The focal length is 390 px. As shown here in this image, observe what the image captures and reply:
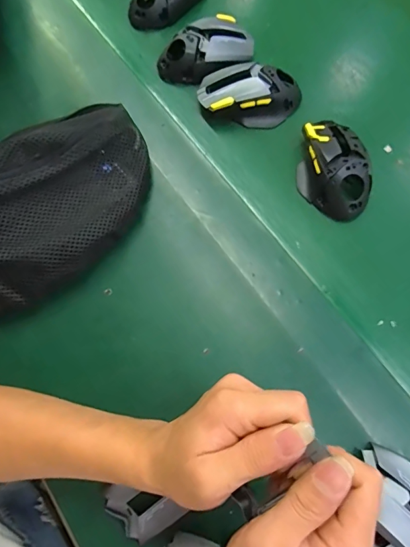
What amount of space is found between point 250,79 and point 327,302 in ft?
0.852

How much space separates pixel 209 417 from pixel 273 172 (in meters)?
0.296

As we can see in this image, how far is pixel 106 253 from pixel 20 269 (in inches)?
3.18

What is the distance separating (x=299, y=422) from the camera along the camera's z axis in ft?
0.700

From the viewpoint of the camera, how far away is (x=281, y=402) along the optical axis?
0.716ft

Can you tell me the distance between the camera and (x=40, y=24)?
1.646 feet

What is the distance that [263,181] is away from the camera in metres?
0.434

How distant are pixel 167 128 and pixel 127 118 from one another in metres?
0.047

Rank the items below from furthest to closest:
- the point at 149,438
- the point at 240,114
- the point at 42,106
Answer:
the point at 42,106 → the point at 240,114 → the point at 149,438

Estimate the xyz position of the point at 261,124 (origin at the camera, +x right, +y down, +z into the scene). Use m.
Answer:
(0.066, -0.174, 0.455)

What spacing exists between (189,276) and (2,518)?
0.325 metres

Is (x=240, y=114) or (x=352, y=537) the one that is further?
(x=240, y=114)

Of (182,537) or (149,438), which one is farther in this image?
(182,537)

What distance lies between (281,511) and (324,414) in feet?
0.519

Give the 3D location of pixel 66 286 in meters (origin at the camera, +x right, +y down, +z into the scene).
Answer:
(-0.136, 0.013, 0.384)

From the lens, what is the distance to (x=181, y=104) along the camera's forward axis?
474 millimetres

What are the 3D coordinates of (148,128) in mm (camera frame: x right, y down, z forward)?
(-65, -167, 447)

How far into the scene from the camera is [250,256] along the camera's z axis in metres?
0.391

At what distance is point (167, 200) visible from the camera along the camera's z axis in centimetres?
41.8

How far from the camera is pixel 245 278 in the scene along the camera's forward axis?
38.6 cm

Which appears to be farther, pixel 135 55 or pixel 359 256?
pixel 135 55

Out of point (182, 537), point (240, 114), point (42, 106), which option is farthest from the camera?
point (42, 106)

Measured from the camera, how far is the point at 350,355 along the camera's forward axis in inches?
14.08
